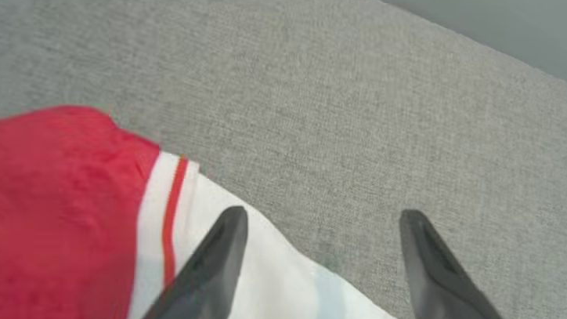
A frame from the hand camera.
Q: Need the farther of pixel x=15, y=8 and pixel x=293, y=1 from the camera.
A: pixel x=293, y=1
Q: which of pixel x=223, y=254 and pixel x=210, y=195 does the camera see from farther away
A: pixel x=210, y=195
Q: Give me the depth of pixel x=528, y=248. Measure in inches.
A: 7.3 inches
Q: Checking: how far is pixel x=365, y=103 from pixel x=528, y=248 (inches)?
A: 4.4 inches
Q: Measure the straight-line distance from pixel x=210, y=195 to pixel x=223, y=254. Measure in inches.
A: 2.5 inches
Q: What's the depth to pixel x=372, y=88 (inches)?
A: 7.8 inches
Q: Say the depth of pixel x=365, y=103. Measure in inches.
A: 7.6 inches
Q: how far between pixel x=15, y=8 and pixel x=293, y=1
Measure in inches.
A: 5.0 inches
